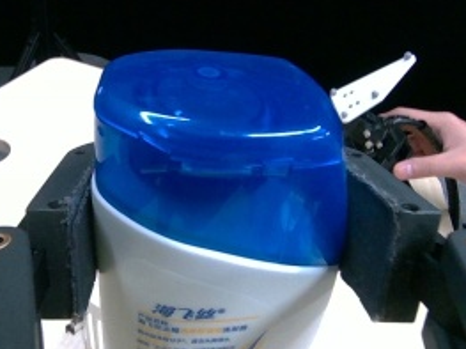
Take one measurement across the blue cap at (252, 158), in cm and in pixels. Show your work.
True size ≈ 4.8 cm
Opposite edges: (96, 146), (343, 165)
Apparent size = sqrt((343 - 96)^2 + (165 - 146)^2) = 248 px
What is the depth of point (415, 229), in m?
0.069
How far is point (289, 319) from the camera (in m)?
0.081
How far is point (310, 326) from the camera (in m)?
0.087
